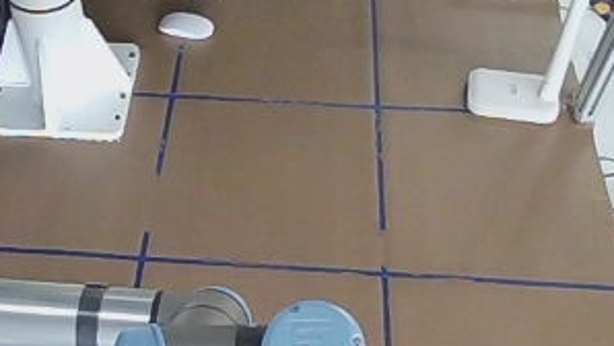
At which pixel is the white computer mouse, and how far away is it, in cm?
(184, 25), 157.7 cm
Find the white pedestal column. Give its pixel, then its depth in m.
(58, 75), 1.378 m
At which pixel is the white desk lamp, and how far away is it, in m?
(497, 93), 1.456 m
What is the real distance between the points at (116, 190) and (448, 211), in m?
0.582
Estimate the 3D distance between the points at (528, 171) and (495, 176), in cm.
6.1
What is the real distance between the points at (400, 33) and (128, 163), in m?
0.657
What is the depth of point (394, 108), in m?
1.465
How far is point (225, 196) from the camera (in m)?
1.331
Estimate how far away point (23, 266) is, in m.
1.247
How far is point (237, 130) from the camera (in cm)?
143.5
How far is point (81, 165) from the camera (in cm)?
137.6
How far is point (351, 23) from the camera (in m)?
1.625
